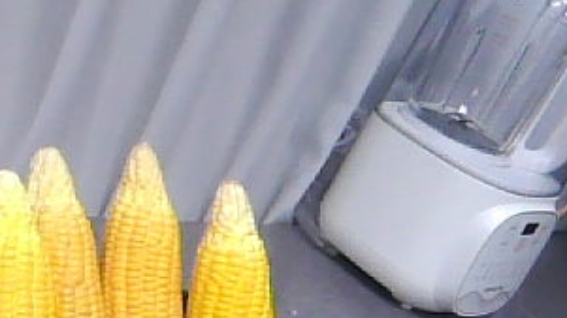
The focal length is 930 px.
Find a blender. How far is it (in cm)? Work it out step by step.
Pixel: (437, 204)
Edge pixels: (394, 83), (566, 181)
Size in pixels = sqrt((566 - 394)**2 + (181 - 83)**2) = 198 px
True size ~ 21.3 cm
Distance from the camera = focal length * true size / size in pixels = 930 * 21.3 / 198 = 100.0 cm
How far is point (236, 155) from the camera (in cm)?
96.5
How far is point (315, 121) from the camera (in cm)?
100.8
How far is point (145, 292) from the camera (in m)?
0.467
